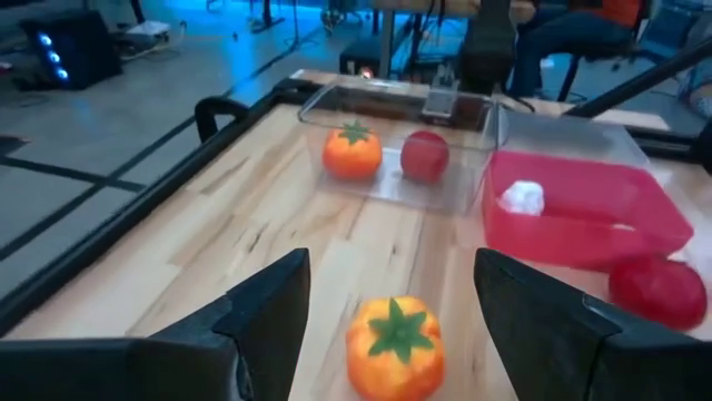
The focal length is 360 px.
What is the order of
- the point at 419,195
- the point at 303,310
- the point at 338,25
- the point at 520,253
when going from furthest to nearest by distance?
1. the point at 338,25
2. the point at 419,195
3. the point at 520,253
4. the point at 303,310

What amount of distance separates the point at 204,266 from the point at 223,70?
3295 millimetres

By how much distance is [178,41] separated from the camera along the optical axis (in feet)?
12.613

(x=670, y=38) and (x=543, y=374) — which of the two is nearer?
(x=543, y=374)

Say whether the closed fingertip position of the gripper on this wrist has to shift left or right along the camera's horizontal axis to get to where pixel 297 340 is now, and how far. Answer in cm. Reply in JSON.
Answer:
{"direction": "left", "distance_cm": 2.6}

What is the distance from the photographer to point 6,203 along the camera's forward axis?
5.720ft

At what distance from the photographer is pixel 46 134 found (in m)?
2.275

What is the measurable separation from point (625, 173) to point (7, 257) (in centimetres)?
206.6

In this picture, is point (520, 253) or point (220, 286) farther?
point (520, 253)

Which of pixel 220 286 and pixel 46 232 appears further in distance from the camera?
pixel 46 232

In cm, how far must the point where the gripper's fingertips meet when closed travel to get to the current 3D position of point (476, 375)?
23.5

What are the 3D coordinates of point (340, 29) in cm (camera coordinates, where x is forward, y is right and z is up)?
(431.0, -22.2, 209.9)

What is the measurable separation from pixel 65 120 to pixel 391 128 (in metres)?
2.776

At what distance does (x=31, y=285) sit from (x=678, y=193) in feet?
2.546

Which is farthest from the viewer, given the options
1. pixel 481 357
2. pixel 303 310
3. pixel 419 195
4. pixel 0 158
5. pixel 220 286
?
pixel 0 158

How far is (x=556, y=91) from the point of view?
271.3cm

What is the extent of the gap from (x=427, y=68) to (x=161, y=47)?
2.811m

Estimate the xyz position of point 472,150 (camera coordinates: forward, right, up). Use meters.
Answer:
(0.379, 0.118, 0.056)

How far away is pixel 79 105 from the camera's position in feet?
8.609

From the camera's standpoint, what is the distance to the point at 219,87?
2929 millimetres

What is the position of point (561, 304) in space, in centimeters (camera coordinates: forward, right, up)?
(6.9, 3.9, -1.9)

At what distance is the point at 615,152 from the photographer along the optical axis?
497 mm

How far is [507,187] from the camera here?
0.458 meters

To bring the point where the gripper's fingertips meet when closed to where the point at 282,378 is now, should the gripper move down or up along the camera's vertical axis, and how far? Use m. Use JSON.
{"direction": "down", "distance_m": 0.020}

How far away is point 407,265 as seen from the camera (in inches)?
15.10

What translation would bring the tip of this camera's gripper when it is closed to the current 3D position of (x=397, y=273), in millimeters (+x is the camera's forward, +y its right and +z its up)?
(265, 30, -52)

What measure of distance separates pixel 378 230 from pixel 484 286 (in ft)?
1.080
